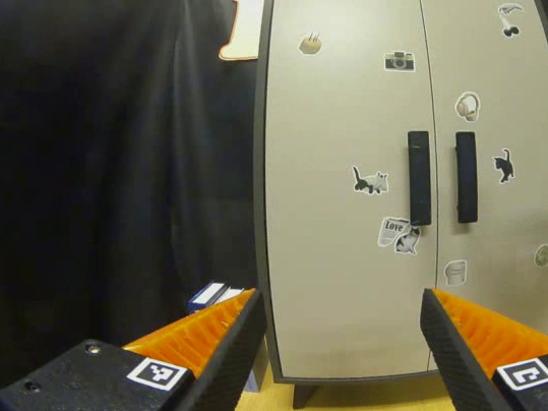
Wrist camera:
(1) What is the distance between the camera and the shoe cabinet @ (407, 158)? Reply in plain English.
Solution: The z-distance from the camera to the shoe cabinet @ (407, 158) is 43.0 centimeters.
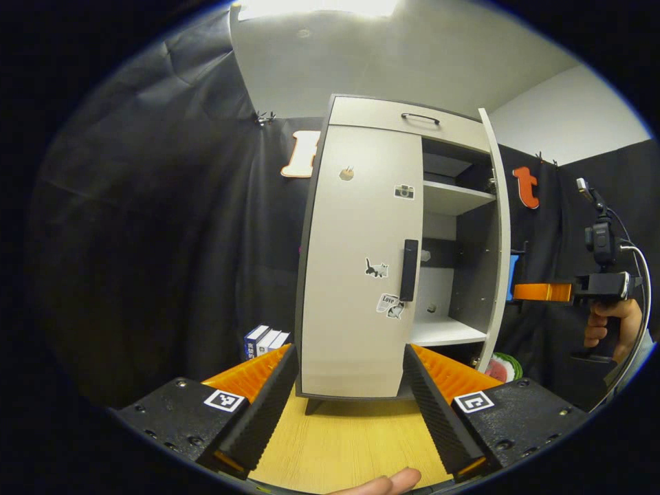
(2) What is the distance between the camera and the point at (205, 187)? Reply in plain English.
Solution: The z-distance from the camera to the point at (205, 187) is 64.8 centimeters.
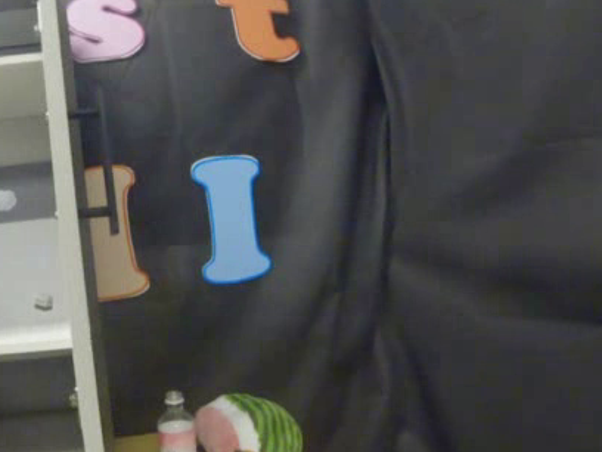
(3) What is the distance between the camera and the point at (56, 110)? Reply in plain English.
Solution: The z-distance from the camera to the point at (56, 110) is 33.0 centimeters.
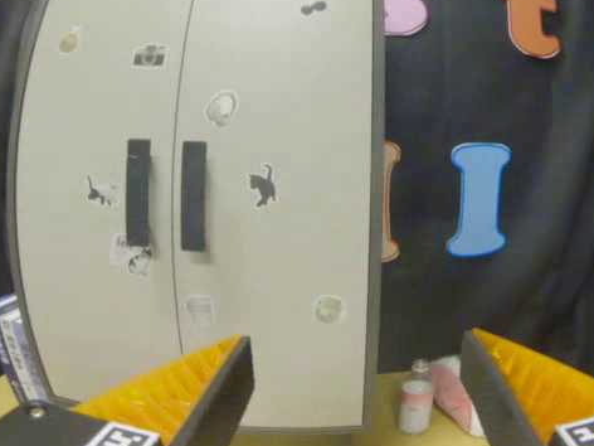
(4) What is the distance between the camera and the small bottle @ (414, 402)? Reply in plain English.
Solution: The z-distance from the camera to the small bottle @ (414, 402) is 66.7 centimeters.
